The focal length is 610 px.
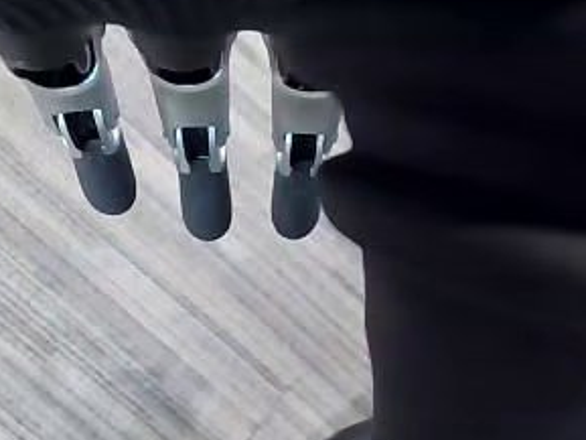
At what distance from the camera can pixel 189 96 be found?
15.0 centimetres

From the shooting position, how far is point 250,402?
1.868 ft

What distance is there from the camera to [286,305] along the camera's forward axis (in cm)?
61.3

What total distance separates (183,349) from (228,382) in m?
0.052

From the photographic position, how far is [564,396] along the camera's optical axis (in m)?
0.059

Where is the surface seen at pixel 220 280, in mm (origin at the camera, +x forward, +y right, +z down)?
(601, -71, 61)

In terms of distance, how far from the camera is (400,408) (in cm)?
7.1

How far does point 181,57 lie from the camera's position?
4.83 inches

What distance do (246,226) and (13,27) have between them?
1.737 ft

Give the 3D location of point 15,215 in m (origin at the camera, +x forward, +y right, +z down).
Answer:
(0.569, -0.247, -0.001)

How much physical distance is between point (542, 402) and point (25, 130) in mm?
611

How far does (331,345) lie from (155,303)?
17.9 cm

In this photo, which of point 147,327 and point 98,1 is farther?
point 147,327

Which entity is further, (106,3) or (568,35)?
(106,3)

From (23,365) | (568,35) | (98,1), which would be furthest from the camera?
(23,365)

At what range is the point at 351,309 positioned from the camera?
2.072 ft

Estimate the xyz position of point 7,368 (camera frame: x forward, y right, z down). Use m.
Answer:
(0.523, -0.243, 0.127)

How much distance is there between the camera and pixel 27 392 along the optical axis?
520mm

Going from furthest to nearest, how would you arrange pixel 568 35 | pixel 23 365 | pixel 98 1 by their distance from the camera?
pixel 23 365 > pixel 98 1 > pixel 568 35

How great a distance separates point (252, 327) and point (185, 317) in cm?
6.5

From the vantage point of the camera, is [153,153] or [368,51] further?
[153,153]

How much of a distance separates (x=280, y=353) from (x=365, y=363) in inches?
3.62

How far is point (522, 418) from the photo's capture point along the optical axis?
0.062 m
